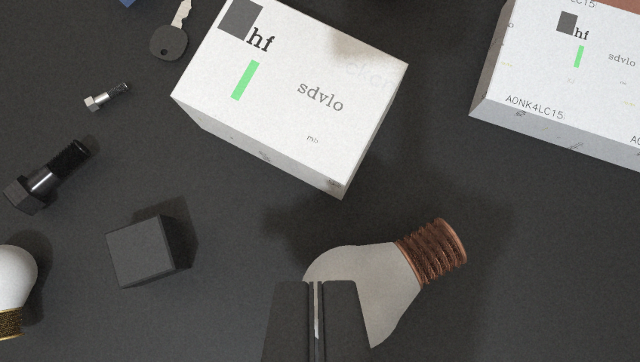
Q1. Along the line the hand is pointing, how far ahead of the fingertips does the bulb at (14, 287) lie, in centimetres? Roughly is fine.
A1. 8 centimetres

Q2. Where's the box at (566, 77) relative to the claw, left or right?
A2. right

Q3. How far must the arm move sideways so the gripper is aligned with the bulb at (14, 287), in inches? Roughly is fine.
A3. left: 6 inches

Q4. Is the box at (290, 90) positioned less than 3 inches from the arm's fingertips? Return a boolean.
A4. false

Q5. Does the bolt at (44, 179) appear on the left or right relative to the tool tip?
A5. left

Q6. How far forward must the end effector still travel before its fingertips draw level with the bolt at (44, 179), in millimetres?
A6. 119 millimetres

